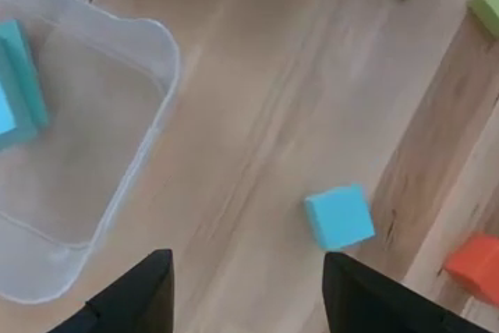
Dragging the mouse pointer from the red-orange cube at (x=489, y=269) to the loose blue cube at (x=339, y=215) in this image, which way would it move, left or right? left
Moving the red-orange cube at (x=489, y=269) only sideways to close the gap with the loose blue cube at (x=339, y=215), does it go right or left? left
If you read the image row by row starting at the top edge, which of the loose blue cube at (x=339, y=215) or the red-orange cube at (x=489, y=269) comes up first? the loose blue cube
